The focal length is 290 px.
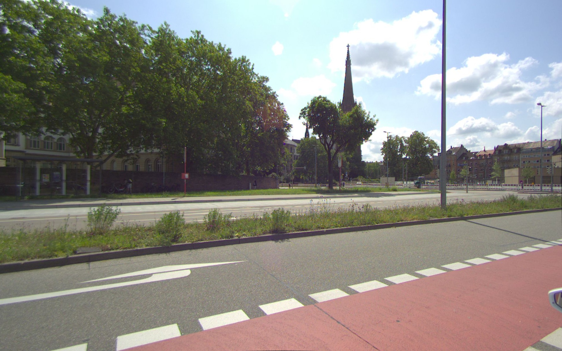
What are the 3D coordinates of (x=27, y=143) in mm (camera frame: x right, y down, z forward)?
(-46697, -6050, 52602)

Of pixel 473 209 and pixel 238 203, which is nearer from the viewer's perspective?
pixel 473 209

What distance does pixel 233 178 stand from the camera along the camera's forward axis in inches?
1768

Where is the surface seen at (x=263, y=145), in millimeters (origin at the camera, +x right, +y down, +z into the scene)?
(-2891, -4632, 42666)

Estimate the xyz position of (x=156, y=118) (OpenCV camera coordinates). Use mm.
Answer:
(-11204, -5061, 25535)

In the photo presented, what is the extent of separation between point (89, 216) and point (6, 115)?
17.8 meters

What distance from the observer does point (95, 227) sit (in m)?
6.38

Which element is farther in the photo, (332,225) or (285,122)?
(285,122)

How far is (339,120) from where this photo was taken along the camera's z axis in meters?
30.7

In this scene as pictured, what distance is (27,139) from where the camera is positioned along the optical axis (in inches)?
2071

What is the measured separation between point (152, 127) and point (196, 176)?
42.8 feet

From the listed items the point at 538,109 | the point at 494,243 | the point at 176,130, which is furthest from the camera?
the point at 538,109

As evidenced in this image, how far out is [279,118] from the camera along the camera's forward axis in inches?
1840

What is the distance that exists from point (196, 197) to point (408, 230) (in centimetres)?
1455

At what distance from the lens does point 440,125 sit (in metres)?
12.1

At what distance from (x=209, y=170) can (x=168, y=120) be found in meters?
9.73

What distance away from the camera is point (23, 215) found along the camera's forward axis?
40.5 feet

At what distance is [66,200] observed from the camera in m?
16.4

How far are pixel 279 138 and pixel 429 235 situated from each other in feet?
133

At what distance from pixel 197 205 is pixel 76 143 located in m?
19.6

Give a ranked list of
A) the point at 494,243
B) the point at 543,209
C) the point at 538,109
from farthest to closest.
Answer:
the point at 538,109 > the point at 543,209 > the point at 494,243

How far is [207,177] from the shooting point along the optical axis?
39.8 meters

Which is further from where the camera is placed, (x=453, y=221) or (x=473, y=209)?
(x=473, y=209)
